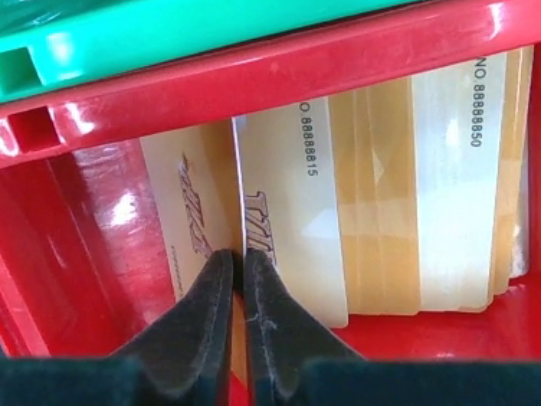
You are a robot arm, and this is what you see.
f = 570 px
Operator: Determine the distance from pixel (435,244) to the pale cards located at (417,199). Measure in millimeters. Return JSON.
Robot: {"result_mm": 17}
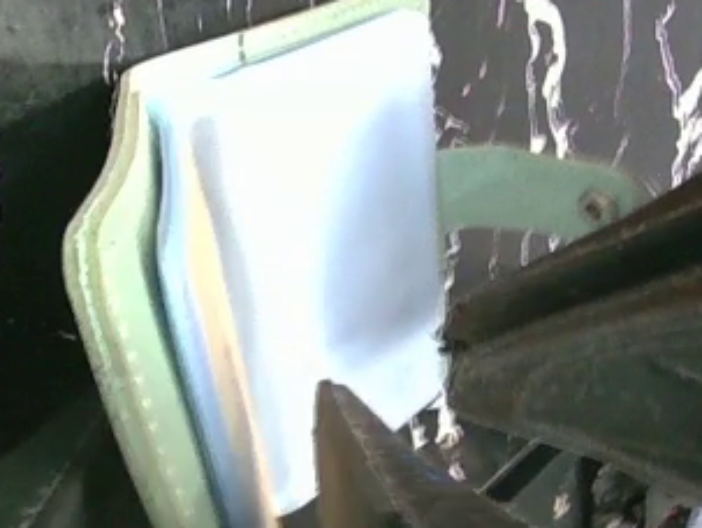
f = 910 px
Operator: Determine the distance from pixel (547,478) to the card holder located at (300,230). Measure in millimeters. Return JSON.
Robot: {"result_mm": 195}
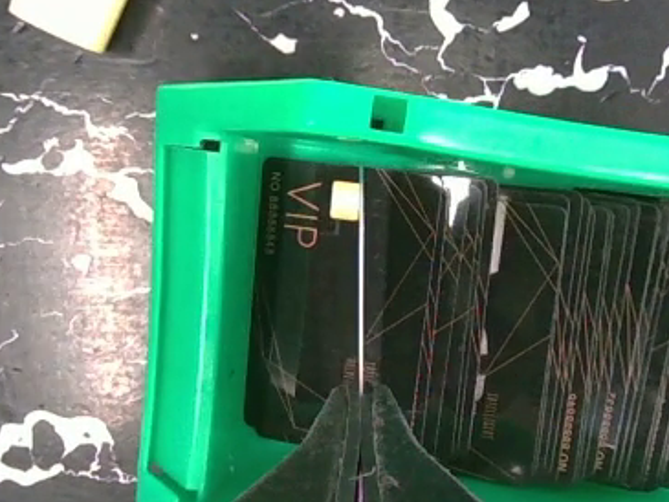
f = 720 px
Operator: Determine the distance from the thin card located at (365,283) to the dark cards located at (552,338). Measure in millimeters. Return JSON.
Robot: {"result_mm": 58}
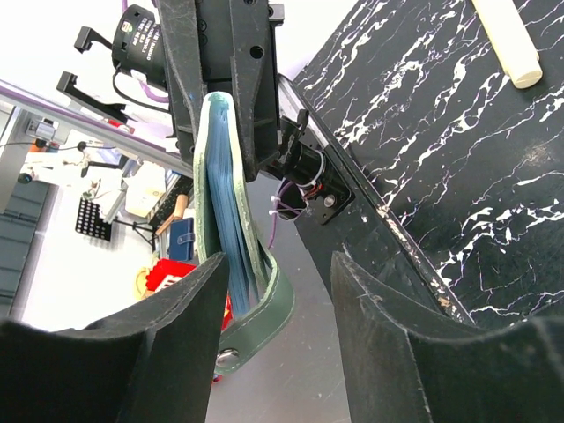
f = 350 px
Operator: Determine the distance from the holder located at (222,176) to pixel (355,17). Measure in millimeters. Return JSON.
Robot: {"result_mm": 624}
